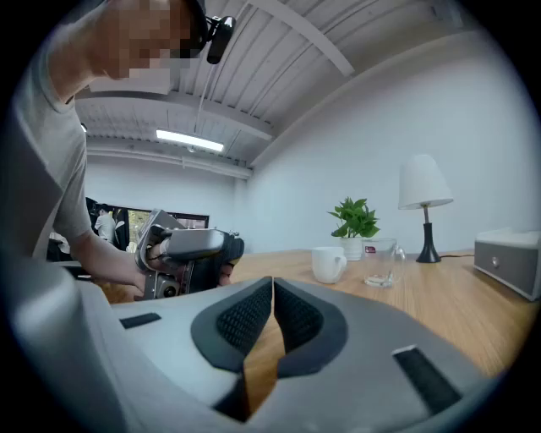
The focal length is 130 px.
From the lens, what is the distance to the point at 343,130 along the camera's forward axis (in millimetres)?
1210

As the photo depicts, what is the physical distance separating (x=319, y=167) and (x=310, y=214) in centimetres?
60.2

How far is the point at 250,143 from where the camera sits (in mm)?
2828

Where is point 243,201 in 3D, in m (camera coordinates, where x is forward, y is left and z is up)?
(3.381, 0.727, 0.341)

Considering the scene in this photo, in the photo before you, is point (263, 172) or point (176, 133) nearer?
point (176, 133)

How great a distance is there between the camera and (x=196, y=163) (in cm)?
270.2

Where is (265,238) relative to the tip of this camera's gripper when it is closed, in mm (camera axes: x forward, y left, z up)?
(2282, 88, -398)

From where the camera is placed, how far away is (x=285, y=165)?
208.4 centimetres

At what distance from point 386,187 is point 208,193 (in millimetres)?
3579

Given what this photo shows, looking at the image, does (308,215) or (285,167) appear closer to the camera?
(308,215)

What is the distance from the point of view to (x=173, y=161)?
2490 millimetres

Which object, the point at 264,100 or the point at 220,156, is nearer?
the point at 264,100

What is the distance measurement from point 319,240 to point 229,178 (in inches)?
120.74

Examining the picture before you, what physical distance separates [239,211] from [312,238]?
2290 millimetres

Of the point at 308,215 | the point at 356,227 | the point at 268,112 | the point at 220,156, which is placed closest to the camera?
the point at 356,227

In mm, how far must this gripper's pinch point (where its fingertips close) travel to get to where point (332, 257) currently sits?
215

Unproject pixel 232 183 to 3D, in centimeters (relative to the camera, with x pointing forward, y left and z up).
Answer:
(357.8, 110.6, 91.1)

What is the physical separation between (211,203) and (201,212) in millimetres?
365

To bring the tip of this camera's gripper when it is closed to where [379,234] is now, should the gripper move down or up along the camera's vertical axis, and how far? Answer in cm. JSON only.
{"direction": "down", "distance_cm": 12.2}

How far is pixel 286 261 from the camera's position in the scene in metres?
0.546

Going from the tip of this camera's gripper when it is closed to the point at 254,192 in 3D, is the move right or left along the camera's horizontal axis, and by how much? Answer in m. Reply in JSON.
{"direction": "left", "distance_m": 0.367}

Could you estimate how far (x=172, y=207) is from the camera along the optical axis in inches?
107.97

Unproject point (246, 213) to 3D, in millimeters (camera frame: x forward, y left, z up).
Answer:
(3216, 624, 20)

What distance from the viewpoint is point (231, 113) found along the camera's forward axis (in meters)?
1.849

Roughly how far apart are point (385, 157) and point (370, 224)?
905 millimetres

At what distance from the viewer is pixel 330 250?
0.866 feet

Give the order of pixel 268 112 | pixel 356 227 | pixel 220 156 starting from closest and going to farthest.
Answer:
pixel 356 227, pixel 268 112, pixel 220 156
